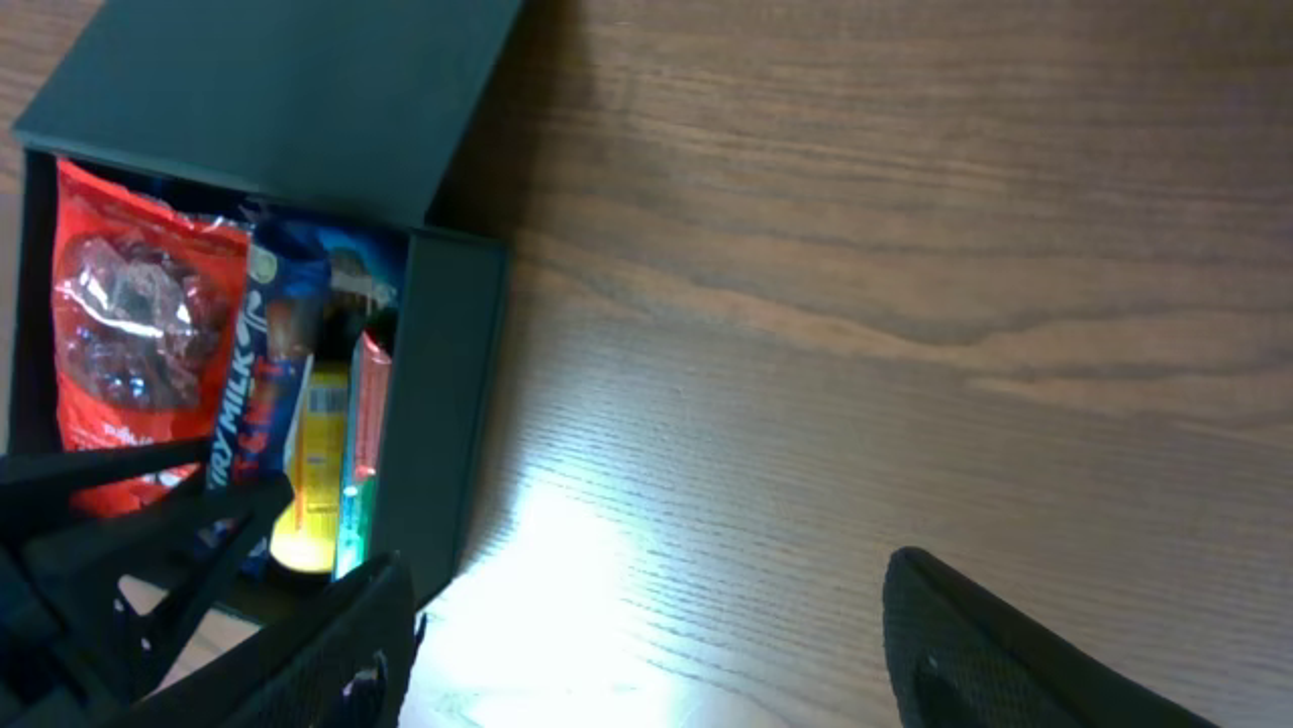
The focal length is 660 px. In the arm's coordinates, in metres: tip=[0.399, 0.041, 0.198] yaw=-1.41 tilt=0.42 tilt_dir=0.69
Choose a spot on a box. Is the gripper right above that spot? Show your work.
Box: pixel (293, 102)
Where the gripper would land: (744, 405)
Offset right in the picture ≈ -0.178 m
Offset up in the picture ≈ 0.126 m
Picture right, in the arm's axes = (cos(yaw), sin(yaw)) = (cos(-1.41), sin(-1.41)) = (0.160, -0.987)
Picture up, in the arm's axes = (-sin(yaw), cos(yaw)) = (0.987, 0.160)
Move = offset right · picture right + offset up · picture up = -0.178 · (0.160, -0.987) + 0.126 · (0.987, 0.160) = (0.096, 0.196) m
New position = tip + move = (0.399, 0.041) + (0.096, 0.196) = (0.495, 0.237) m
Distance to move = √(0.096² + 0.196²) = 0.218 m
Lined up (within 0.02 m)? 0.218 ≥ 0.02, so no
